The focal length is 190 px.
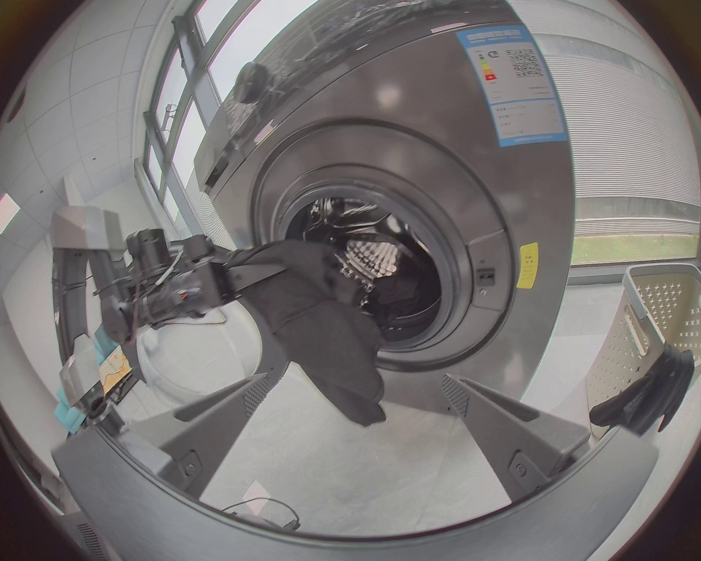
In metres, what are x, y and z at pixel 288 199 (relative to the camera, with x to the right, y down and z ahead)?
(-0.094, -0.121, 0.266)

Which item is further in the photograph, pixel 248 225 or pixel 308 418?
pixel 308 418

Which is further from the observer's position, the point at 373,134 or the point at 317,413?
the point at 317,413

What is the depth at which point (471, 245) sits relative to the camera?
18.4cm

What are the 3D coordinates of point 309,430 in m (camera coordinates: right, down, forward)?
(-0.146, 0.519, 0.538)

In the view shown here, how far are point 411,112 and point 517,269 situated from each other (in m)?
0.19

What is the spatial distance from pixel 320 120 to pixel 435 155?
0.13 meters

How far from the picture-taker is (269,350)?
41.1 centimetres

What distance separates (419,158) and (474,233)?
3.75 inches

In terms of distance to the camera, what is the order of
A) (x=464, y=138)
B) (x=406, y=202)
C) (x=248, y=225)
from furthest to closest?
(x=248, y=225) > (x=406, y=202) > (x=464, y=138)

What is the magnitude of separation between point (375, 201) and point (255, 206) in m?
0.23

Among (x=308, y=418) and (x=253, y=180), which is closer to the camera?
(x=253, y=180)

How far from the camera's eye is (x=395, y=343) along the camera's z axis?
0.35 metres

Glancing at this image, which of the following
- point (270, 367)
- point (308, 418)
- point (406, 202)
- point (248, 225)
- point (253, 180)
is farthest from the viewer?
point (308, 418)

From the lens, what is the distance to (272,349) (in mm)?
413

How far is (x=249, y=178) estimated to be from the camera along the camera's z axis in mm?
264

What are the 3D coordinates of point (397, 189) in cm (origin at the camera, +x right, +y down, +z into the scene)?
(4.9, -9.7, 19.0)

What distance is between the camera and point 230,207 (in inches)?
13.16

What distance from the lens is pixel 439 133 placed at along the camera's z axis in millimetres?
132

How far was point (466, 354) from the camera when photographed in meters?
0.27

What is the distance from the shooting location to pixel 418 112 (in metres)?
0.13

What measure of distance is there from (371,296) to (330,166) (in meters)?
0.32

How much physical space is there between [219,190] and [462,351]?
545mm
